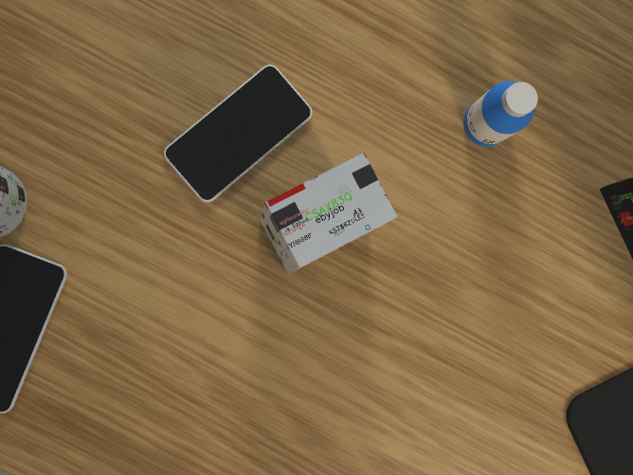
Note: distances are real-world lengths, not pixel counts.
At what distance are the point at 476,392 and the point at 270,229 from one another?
276 millimetres

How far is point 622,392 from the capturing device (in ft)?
2.927

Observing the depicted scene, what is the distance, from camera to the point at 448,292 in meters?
0.893

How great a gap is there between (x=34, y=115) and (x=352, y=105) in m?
0.321

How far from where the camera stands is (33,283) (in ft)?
2.780

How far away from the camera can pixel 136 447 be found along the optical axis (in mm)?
853

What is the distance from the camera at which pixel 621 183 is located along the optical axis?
73.4cm

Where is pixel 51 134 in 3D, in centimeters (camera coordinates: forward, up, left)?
(86.8, 10.3, 26.4)

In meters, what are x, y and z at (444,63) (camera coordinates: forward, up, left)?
(0.911, 0.183, -0.135)

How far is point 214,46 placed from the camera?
2.920ft

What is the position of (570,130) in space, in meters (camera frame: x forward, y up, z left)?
(0.919, 0.114, -0.270)

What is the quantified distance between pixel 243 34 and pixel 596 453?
0.563 meters

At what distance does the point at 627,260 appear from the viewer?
2.999 ft

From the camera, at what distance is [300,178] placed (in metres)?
0.888

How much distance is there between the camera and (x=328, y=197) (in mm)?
731
